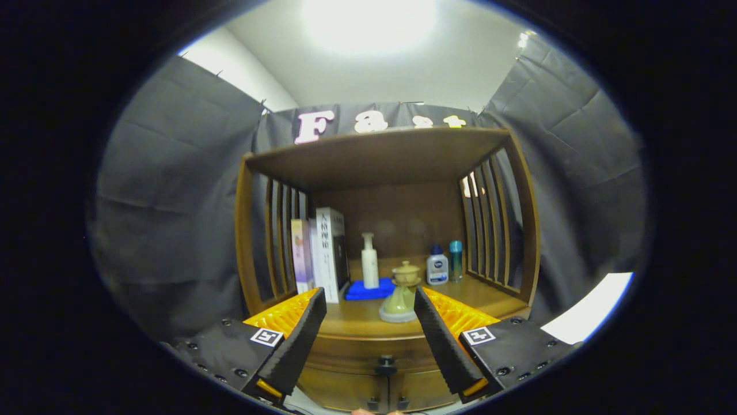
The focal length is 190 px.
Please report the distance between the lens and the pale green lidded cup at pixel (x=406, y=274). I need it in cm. 48.3 cm
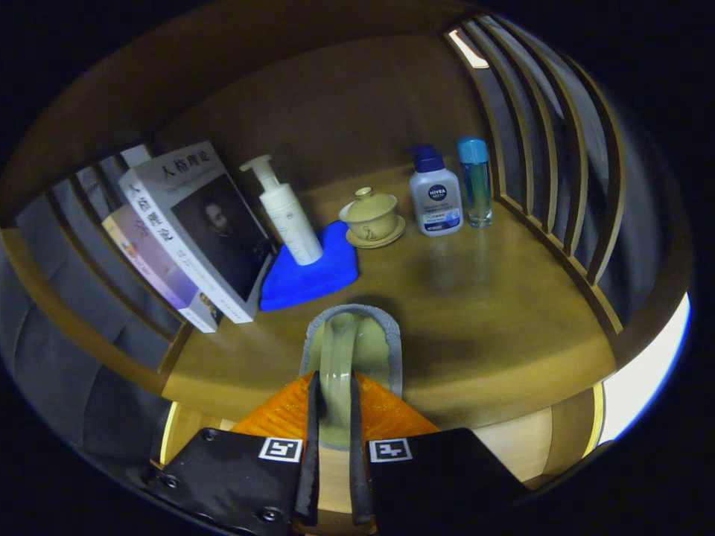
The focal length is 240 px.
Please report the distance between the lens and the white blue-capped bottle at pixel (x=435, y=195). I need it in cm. 26.9 cm
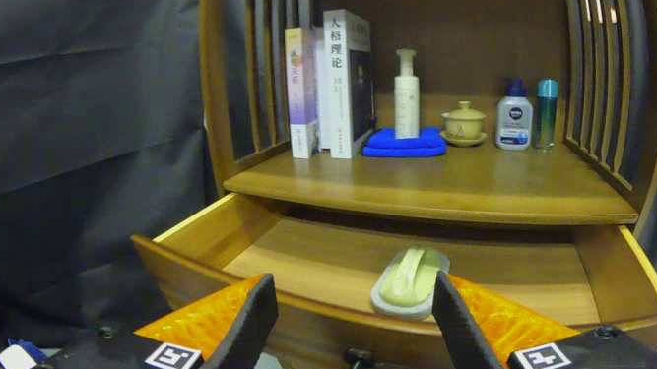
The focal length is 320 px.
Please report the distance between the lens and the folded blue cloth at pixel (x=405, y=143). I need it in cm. 48.4 cm
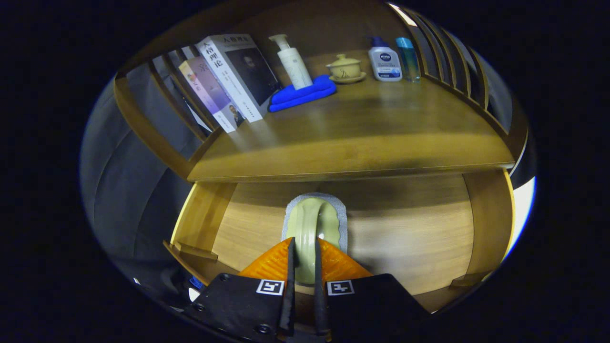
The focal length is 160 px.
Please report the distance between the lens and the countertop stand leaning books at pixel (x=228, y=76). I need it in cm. 18.6 cm
